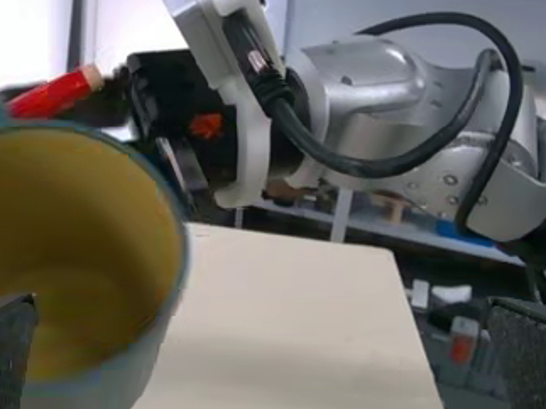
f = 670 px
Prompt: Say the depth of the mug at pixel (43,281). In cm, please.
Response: 20.5

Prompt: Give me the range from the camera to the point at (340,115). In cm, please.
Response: 27.4

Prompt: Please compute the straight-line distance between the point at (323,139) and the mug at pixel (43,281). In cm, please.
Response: 12.8

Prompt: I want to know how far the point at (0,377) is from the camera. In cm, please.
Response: 8.2

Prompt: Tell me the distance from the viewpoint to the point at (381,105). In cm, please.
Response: 28.0

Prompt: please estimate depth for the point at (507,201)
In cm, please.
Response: 30.1

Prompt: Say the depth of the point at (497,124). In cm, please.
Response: 29.2

